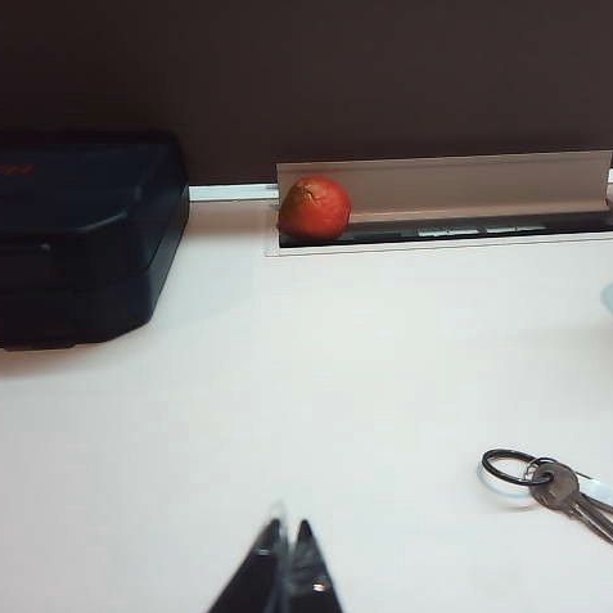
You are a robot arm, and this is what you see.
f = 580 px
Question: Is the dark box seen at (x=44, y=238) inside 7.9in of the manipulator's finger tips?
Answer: No

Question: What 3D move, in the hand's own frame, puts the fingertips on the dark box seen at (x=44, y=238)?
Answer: 7.4in to the left, 2.6in down, 11.5in forward

